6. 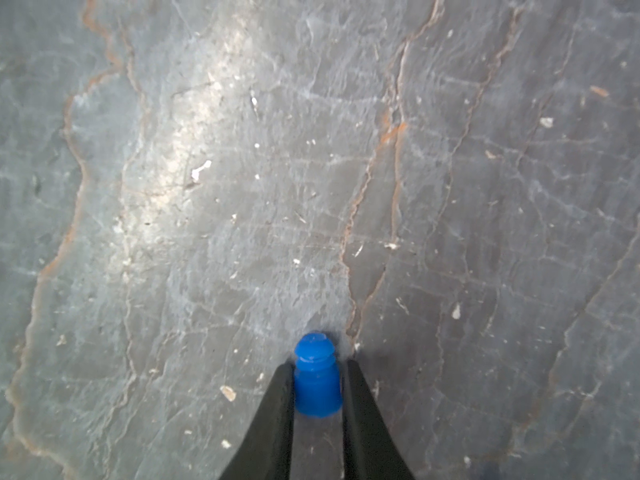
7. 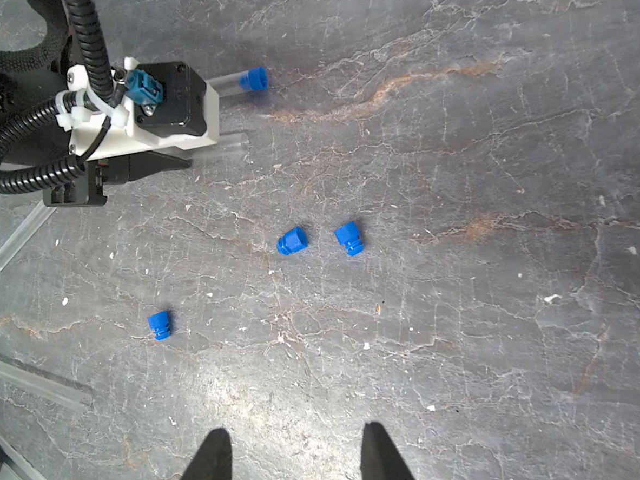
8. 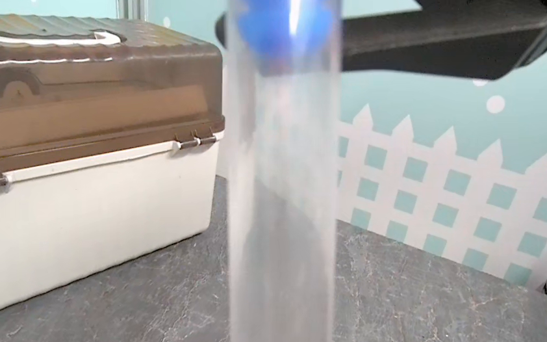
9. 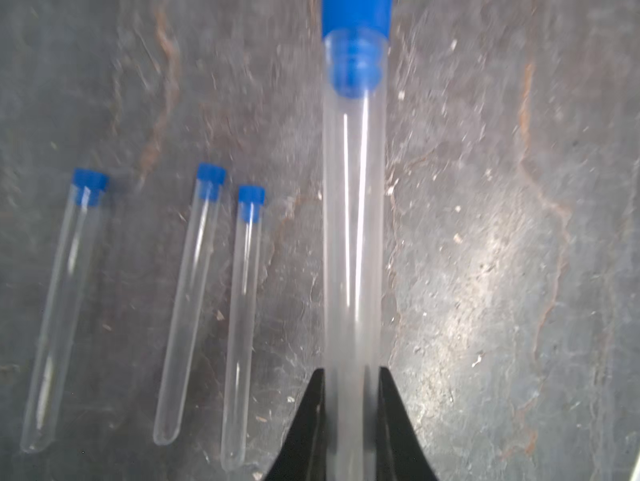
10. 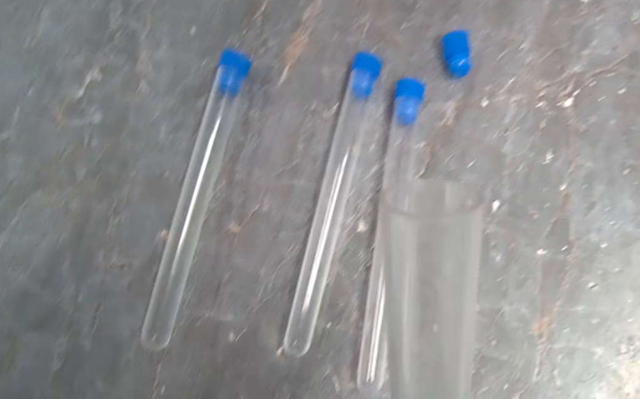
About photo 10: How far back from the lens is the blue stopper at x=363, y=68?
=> 9.6 inches
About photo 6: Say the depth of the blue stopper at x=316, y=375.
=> 3.6 inches
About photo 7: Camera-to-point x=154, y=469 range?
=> 11.4 inches
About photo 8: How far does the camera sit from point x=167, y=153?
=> 18.5 inches
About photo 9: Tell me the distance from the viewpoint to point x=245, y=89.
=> 7.6 inches
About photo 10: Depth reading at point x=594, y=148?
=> 8.2 inches
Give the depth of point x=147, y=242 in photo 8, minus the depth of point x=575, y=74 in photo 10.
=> 10.8 inches
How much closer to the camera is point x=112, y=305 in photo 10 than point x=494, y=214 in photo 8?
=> 14.0 inches
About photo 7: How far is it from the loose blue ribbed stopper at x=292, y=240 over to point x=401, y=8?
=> 7.1 inches
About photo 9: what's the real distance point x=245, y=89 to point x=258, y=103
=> 0.5 inches
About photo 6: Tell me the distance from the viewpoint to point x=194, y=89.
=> 3.4 inches
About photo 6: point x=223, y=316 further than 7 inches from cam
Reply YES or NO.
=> NO
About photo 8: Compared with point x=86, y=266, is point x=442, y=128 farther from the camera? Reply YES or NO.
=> YES
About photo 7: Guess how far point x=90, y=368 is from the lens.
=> 12.8 inches
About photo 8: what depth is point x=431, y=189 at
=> 25.4 inches
